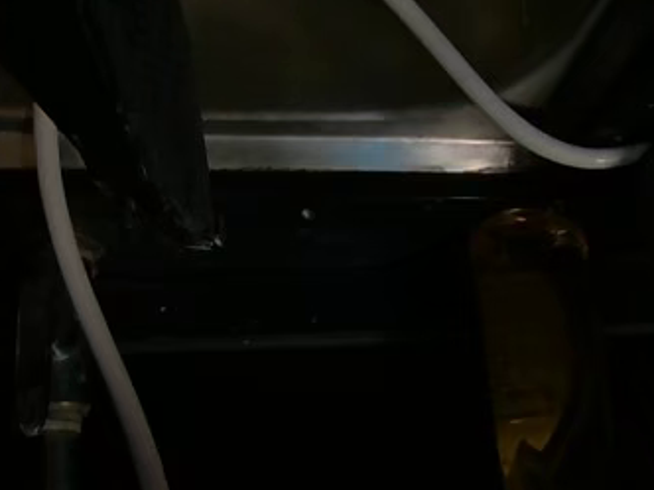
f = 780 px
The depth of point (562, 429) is 44.0 centimetres.
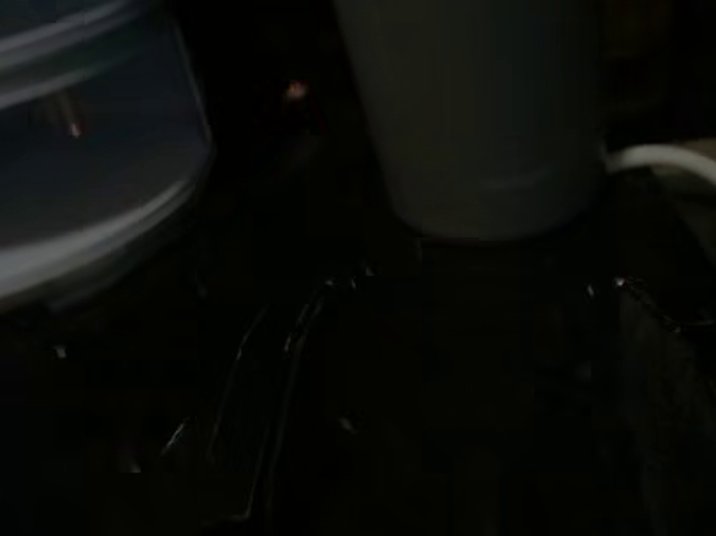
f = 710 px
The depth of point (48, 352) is 33.0 centimetres.
